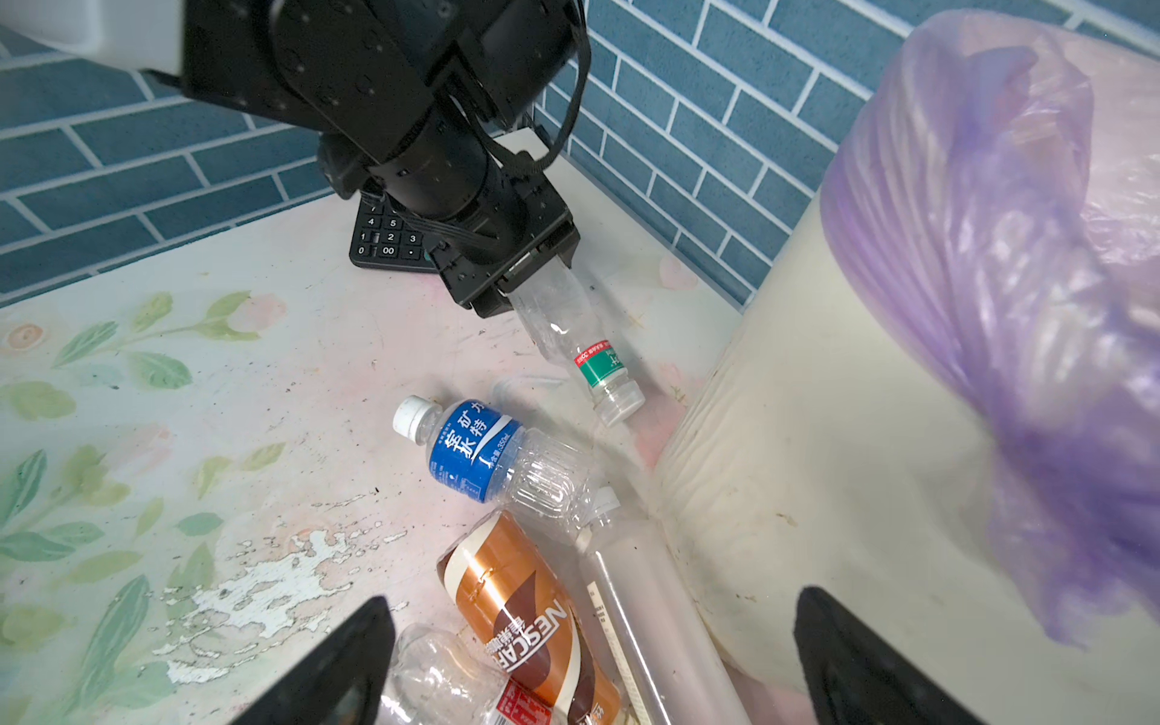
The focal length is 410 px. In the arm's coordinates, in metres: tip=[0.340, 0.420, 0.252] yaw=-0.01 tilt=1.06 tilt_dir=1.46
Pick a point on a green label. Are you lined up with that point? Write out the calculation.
Green label: at (600, 367)
Where the gripper would land if lowered vertically: (533, 648)
Error right in the image ≈ 0.042 m
Error up in the image ≈ 0.180 m
Image right, in the arm's axes = (cos(yaw), sin(yaw)) = (cos(-0.01), sin(-0.01)) = (1.000, -0.010)
Image up, in the arm's axes = (-sin(yaw), cos(yaw)) = (0.010, 1.000)
Move = error right · image right + error up · image up = 0.042 · (1.000, -0.010) + 0.180 · (0.010, 1.000) = (0.044, 0.180) m
Target = tip + move = (0.340, 0.420) + (0.044, 0.180) = (0.384, 0.600) m
Distance to move = √(0.044² + 0.180²) = 0.185 m
Lined up (within 0.02 m)? 0.185 ≥ 0.02, so no
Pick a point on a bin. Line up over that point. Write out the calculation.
Bin: at (784, 470)
Where the gripper would land if lowered vertically: (533, 648)
Error right in the image ≈ 0.084 m
Error up in the image ≈ 0.050 m
Image right, in the arm's axes = (cos(yaw), sin(yaw)) = (cos(-0.01), sin(-0.01)) = (1.000, -0.010)
Image up, in the arm's axes = (-sin(yaw), cos(yaw)) = (0.010, 1.000)
Move = error right · image right + error up · image up = 0.084 · (1.000, -0.010) + 0.050 · (0.010, 1.000) = (0.085, 0.049) m
Target = tip + move = (0.340, 0.420) + (0.085, 0.049) = (0.425, 0.469) m
Distance to move = √(0.085² + 0.049²) = 0.098 m
Already lined up (within 0.02 m)? 0.098 ≥ 0.02, so no
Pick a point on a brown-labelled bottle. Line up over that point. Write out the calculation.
Brown-labelled bottle: at (527, 603)
Where the gripper would land if lowered vertically: (533, 648)
Error right in the image ≈ -0.004 m
Error up in the image ≈ 0.022 m
Image right, in the arm's axes = (cos(yaw), sin(yaw)) = (cos(-0.01), sin(-0.01)) = (1.000, -0.010)
Image up, in the arm's axes = (-sin(yaw), cos(yaw)) = (0.010, 1.000)
Move = error right · image right + error up · image up = -0.004 · (1.000, -0.010) + 0.022 · (0.010, 1.000) = (-0.004, 0.022) m
Target = tip + move = (0.340, 0.420) + (-0.004, 0.022) = (0.336, 0.442) m
Distance to move = √((-0.004)² + 0.022²) = 0.022 m
Already lined up (within 0.02 m)? 0.022 ≥ 0.02, so no
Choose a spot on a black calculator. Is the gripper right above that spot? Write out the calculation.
Black calculator: at (385, 242)
Where the gripper would land if lowered vertically: (533, 648)
Error right in the image ≈ -0.172 m
Error up in the image ≈ 0.338 m
Image right, in the arm's axes = (cos(yaw), sin(yaw)) = (cos(-0.01), sin(-0.01)) = (1.000, -0.010)
Image up, in the arm's axes = (-sin(yaw), cos(yaw)) = (0.010, 1.000)
Move = error right · image right + error up · image up = -0.172 · (1.000, -0.010) + 0.338 · (0.010, 1.000) = (-0.169, 0.340) m
Target = tip + move = (0.340, 0.420) + (-0.169, 0.340) = (0.171, 0.760) m
Distance to move = √((-0.169)² + 0.340²) = 0.380 m
Lined up (within 0.02 m)? 0.380 ≥ 0.02, so no
